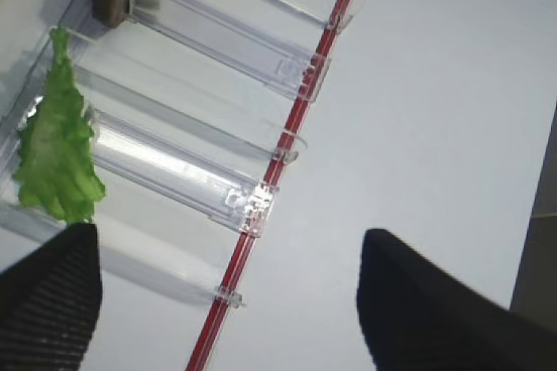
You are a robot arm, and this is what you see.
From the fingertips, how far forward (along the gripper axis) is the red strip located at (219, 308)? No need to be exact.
About 0.16 m
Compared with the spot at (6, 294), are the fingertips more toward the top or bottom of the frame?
Top
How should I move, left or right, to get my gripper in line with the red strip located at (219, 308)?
Left
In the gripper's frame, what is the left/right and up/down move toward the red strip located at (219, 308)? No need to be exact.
Left by 0.01 m and down by 0.15 m
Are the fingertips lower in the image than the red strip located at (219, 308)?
No
